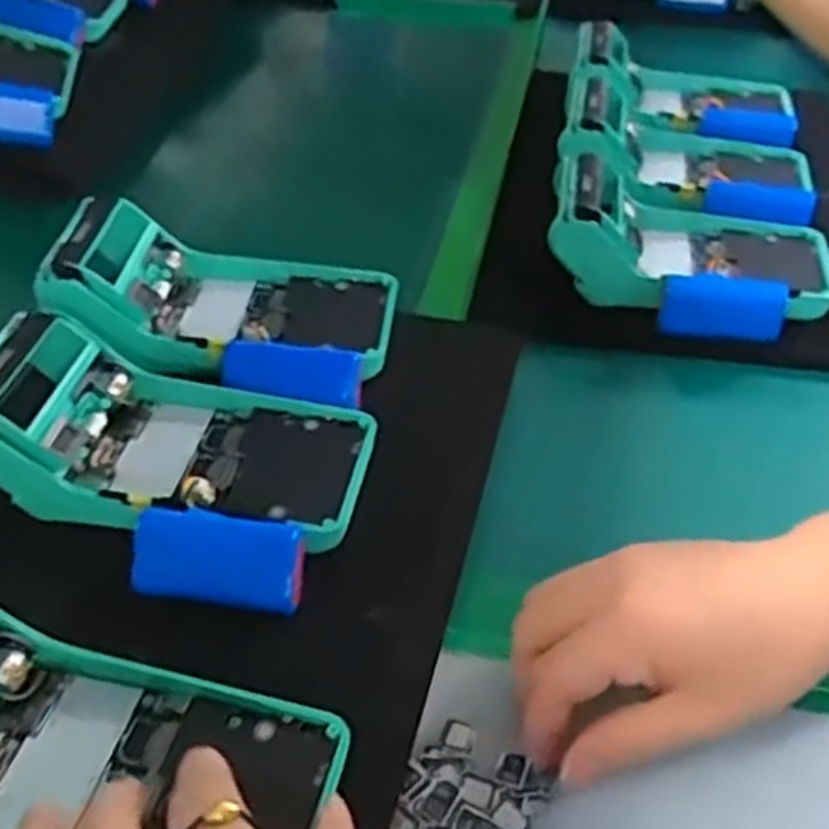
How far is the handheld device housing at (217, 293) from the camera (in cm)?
45.9
